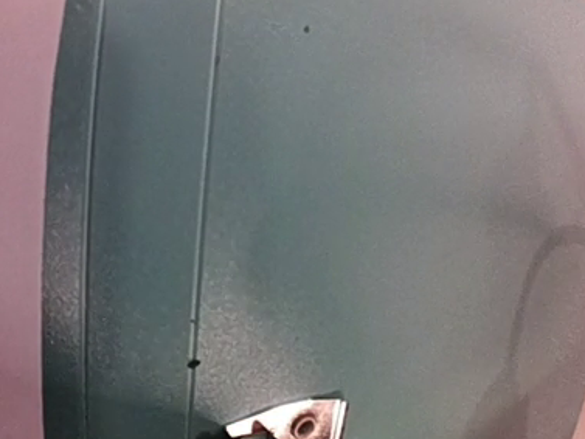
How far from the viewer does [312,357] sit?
11.0 centimetres

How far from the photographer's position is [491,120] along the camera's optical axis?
0.140 metres

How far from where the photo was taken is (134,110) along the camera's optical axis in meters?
0.074

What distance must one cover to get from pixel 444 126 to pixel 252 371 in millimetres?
71

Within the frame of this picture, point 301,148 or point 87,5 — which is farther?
point 301,148

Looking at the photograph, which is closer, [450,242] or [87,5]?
[87,5]

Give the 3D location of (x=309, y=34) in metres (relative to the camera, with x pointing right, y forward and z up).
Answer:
(0.003, 0.093, 0.032)

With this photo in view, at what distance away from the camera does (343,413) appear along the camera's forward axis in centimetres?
12.2

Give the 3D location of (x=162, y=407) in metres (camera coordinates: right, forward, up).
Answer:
(-0.021, 0.088, -0.032)

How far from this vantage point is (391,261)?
122 millimetres

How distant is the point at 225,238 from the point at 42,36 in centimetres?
4.3

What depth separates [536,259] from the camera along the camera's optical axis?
0.180 meters

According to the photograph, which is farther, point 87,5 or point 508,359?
point 508,359

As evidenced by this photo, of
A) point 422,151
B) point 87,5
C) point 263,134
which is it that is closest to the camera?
point 87,5

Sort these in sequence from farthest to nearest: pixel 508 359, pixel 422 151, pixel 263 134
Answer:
pixel 508 359
pixel 422 151
pixel 263 134

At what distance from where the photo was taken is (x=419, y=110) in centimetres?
11.8

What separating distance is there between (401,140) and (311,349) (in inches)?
1.88

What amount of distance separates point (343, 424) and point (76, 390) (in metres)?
0.068

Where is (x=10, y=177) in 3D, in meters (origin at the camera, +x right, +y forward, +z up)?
(-0.036, 0.064, 0.005)

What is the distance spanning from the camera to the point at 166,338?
3.38 inches

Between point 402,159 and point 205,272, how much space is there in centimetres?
5.2

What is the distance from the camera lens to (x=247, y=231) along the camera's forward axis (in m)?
0.092

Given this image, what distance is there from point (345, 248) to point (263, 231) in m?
0.022
